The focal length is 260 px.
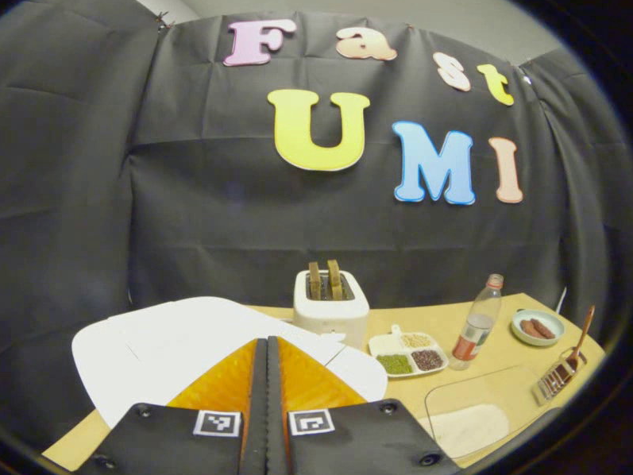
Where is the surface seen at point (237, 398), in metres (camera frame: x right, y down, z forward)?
(-0.028, 0.074, 0.079)

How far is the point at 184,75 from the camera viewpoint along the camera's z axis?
71.2cm

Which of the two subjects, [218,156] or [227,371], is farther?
[218,156]

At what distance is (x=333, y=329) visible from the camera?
42.8cm

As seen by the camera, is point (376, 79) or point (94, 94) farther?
point (376, 79)

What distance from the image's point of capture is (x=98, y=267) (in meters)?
0.608

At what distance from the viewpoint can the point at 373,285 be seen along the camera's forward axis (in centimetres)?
84.0

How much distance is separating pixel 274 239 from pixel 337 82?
679 mm

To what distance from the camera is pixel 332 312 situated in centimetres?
43.2

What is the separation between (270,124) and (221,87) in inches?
10.53

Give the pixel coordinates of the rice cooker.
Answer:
(202,353)

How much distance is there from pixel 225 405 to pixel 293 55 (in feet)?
3.547

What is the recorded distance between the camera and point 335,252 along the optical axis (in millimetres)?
819

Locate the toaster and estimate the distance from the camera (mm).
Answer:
[330,307], 447 mm

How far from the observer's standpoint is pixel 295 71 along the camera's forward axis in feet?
2.425

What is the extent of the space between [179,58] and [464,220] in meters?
1.353

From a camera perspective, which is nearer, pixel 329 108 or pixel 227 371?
pixel 227 371

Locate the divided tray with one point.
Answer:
[410, 353]

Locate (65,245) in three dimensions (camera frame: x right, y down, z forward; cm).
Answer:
(-72.8, 3.7, 47.2)

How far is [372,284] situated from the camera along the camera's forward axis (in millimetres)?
839
